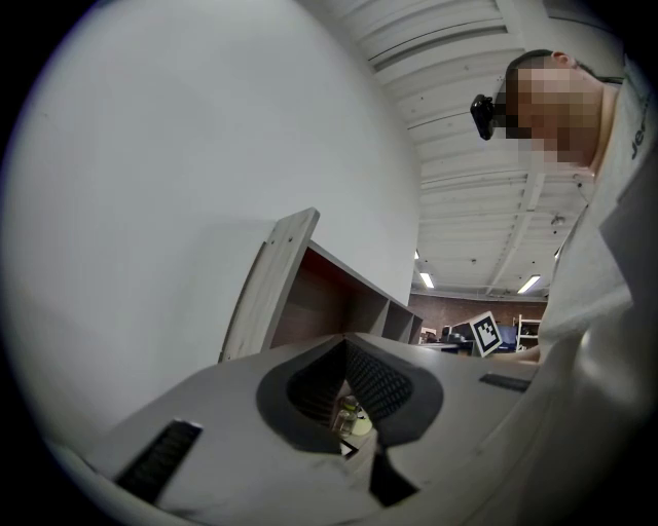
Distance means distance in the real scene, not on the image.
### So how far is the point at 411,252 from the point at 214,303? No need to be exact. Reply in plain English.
A string stretched from the point at 411,252 to the point at 214,303 would measure 43 inches.

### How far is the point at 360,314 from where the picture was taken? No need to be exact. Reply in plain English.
From where the picture was taken, the point at 360,314 is about 17 inches away.

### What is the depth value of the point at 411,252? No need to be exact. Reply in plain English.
The point at 411,252 sits 40 inches from the camera.

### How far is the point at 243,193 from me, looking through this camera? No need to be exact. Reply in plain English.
In this image, the depth of the point at 243,193 is roughly 10 inches.

